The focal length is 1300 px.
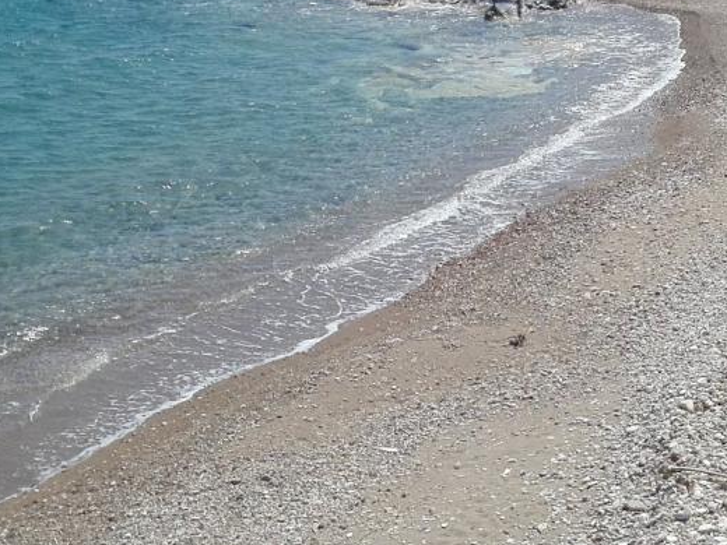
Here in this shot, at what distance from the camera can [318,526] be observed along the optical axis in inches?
555

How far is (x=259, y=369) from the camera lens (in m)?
18.9

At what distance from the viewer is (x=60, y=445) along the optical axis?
17.3 m

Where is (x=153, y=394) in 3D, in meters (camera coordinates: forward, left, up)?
(18.41, 2.97, -1.73)

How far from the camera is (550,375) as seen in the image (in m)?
16.9

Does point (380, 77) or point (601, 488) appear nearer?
point (601, 488)

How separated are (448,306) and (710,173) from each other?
6.87m

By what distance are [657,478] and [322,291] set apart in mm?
9173

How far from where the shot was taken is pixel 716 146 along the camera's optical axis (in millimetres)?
25952

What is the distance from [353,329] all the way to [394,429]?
3985 millimetres

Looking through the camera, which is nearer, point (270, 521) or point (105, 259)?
point (270, 521)

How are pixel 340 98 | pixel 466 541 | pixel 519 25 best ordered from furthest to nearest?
1. pixel 519 25
2. pixel 340 98
3. pixel 466 541

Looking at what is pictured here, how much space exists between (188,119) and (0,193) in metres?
6.21

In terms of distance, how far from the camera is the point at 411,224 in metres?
24.1

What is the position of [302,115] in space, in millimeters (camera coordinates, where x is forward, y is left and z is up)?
(31152, 1446, 3750)

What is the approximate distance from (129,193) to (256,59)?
11907 mm

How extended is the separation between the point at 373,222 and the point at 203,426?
26.2 feet

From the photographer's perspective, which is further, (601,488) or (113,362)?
(113,362)

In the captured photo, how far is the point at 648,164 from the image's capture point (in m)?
25.8

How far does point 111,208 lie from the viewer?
82.4ft

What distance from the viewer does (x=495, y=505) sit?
45.0 ft

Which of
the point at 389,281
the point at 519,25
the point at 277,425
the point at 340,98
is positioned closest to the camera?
the point at 277,425

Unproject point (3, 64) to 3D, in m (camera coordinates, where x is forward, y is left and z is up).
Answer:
(36.66, 10.05, 5.80)
